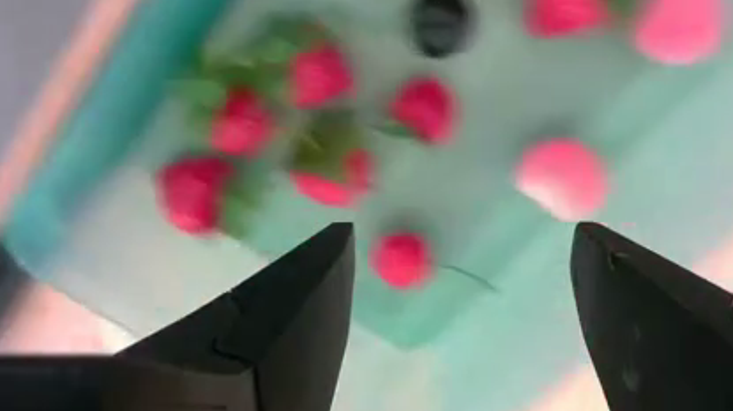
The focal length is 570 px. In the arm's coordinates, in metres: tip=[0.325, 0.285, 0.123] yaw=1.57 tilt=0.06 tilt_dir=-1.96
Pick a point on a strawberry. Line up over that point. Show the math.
Strawberry: at (423, 108)
Spot straight below the gripper: (457, 94)
Offset right in the picture ~ -0.014 m
Offset up in the picture ~ -0.004 m
Picture right, in the arm's axes = (cos(yaw), sin(yaw)) = (cos(1.57), sin(1.57)) = (0.001, 1.000)
Picture up, in the arm's axes = (-sin(yaw), cos(yaw)) = (-1.000, 0.001)
Move = offset right * picture right + offset up * picture up = -0.014 * (0.001, 1.000) + (-0.004) * (-1.000, 0.001) = (0.004, -0.014) m
New position = tip + move = (0.325, 0.285) + (0.004, -0.014) = (0.329, 0.271) m
Distance to move = sqrt(0.004**2 + (-0.014)**2) = 0.015 m
Already lined up (within 0.02 m)? 0.015 < 0.02, so yes
